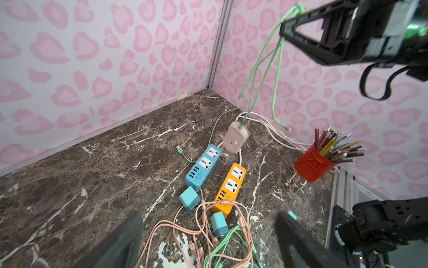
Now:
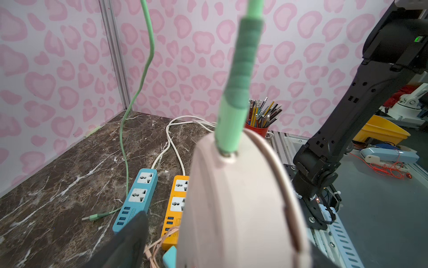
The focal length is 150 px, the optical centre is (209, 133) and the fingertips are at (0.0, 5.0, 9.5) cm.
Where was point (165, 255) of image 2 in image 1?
[215, 214]
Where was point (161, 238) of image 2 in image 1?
[214, 201]
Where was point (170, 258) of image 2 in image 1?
[219, 218]
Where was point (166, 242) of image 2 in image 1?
[217, 206]
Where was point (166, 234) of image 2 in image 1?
[218, 201]
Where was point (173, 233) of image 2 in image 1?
[223, 203]
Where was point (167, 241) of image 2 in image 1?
[218, 207]
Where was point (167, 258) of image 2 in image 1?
[217, 217]
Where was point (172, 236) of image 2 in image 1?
[222, 205]
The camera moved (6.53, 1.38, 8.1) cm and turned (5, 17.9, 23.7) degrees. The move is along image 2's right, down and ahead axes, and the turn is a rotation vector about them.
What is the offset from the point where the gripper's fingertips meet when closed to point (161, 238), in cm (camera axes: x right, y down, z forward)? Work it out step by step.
In image 1: (214, 201)
Lens distortion: small
Without the rotation = (214, 201) rotated by (-5, -17.9, -23.7) degrees = (198, 219)
Shift in x = 198 - 161 = 37 px
Pixels from centre = 198 - 209 = -11 px
Depth = (focal length * move right - pixels from centre * move ahead) / shift = (150 * 6.53 - (-11) * 8.1) / 37 = (979.5 - (-89.1)) / 37 = 1068.6 / 37 = 28.9 cm
Right of the camera ~ -9.3 cm
Down from the camera ~ 19.0 cm
Offset = (right, down, depth) - fingertips = (-9.3, 19.0, 28.9) - (0.0, 5.0, 9.5) = (-9.3, 14.0, 19.4) cm
Between the fingers? no
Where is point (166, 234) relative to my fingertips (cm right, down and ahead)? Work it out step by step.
In image 1: (218, 201)
Lens distortion: small
Without the rotation = (218, 201) rotated by (-5, -17.9, -23.7) degrees = (202, 217)
Shift in x = 202 - 166 = 36 px
Pixels from centre = 202 - 209 = -7 px
Depth = (focal length * move right - pixels from centre * move ahead) / shift = (150 * 6.53 - (-7) * 8.1) / 36 = (979.5 - (-56.7)) / 36 = 1036.2 / 36 = 28.8 cm
Right of the camera ~ -8.2 cm
Down from the camera ~ 18.2 cm
Offset = (right, down, depth) - fingertips = (-8.2, 18.2, 28.8) - (0.0, 5.0, 9.5) = (-8.2, 13.2, 19.3) cm
Between the fingers? no
